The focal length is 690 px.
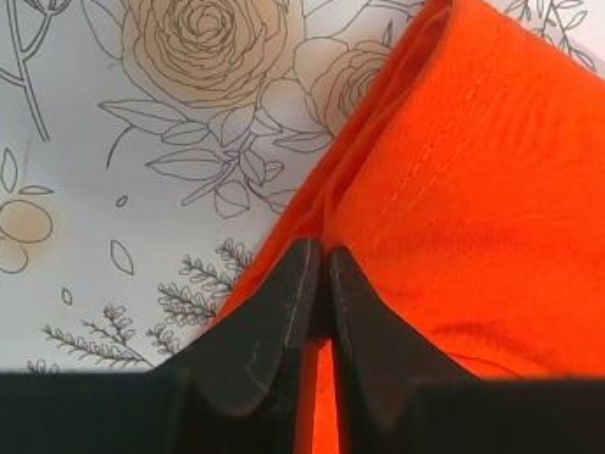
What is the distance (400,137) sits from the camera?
0.508ft

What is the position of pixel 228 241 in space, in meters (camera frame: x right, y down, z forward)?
(-0.018, 0.003, 0.172)

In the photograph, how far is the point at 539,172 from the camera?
6.38 inches

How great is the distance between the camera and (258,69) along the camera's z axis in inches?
6.13

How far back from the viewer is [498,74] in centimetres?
15.1

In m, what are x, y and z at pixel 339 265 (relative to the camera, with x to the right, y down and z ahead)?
(0.007, 0.007, 0.132)

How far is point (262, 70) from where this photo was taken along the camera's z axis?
0.16 meters

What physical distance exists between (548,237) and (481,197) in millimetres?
22

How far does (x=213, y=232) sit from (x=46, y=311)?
0.05m

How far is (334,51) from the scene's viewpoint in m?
0.15

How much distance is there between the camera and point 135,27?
151 millimetres

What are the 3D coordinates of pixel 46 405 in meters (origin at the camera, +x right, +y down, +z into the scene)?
(-0.012, 0.009, 0.034)

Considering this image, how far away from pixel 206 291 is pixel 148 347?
0.02m

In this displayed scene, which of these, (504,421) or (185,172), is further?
(185,172)

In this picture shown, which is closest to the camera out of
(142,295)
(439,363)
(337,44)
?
(439,363)

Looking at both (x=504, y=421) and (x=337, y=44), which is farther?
(x=337, y=44)

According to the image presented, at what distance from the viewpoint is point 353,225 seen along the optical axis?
16.0 cm

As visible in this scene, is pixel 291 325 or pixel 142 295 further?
pixel 142 295

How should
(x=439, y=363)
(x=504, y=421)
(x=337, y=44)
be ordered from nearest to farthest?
(x=504, y=421) < (x=439, y=363) < (x=337, y=44)

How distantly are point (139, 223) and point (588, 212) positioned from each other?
11.0cm

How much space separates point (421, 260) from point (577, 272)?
0.04 metres

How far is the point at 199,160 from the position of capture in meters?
0.16

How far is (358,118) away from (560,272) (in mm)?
66
